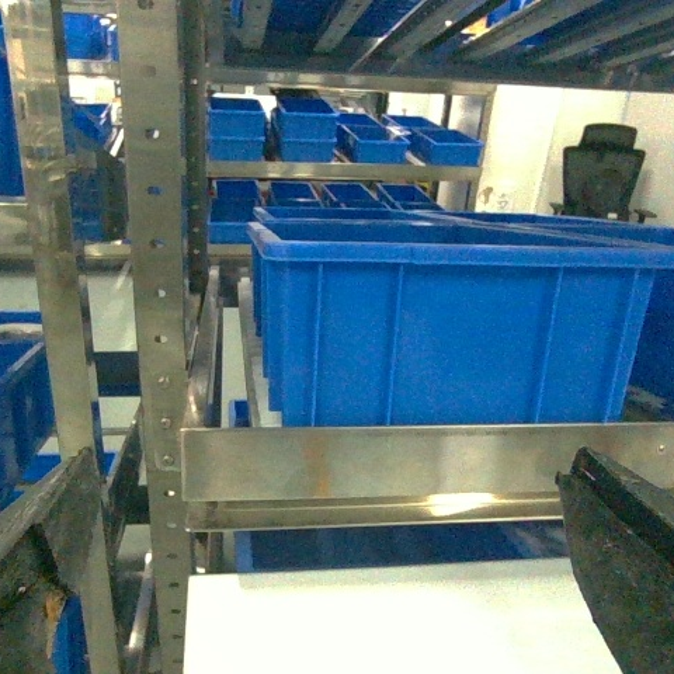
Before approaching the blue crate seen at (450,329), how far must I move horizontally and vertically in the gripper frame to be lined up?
right: 13.7 cm, then down: 15.7 cm
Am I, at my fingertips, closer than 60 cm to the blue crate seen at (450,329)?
yes
